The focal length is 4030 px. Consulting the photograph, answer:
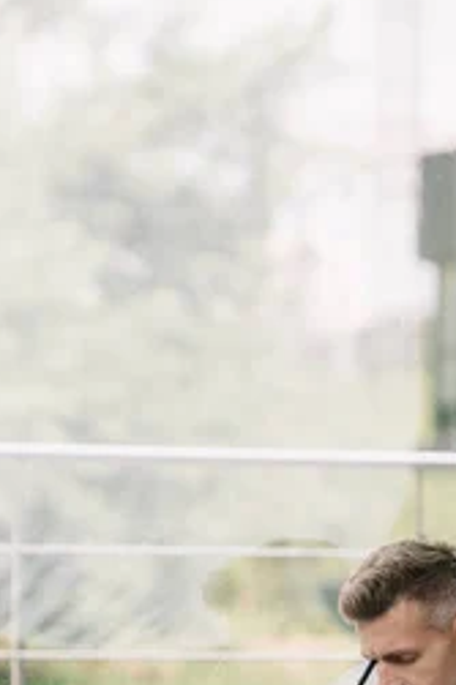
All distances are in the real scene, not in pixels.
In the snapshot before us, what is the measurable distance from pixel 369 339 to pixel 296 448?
0.24 m

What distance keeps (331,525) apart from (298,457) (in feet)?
0.44

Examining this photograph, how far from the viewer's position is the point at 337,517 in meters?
7.04

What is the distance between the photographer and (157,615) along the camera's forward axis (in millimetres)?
6917

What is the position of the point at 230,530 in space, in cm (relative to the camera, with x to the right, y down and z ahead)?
(0, 33, 697)

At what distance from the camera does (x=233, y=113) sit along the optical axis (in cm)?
699

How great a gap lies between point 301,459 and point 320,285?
307 mm

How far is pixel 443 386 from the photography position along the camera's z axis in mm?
7132

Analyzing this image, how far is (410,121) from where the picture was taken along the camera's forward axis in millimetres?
7100

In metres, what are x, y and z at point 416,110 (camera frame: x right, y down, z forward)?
(0.33, -0.41, 7.10)

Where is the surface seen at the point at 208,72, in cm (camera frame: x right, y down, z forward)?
(-3, -47, 697)

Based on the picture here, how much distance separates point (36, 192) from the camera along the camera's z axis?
686 cm

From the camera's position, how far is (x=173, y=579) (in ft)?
22.7

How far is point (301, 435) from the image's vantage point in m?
7.02

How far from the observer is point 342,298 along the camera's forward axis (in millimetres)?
7057

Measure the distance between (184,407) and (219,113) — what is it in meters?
0.51

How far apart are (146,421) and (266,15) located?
734 mm

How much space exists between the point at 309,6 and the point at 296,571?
3.22 ft
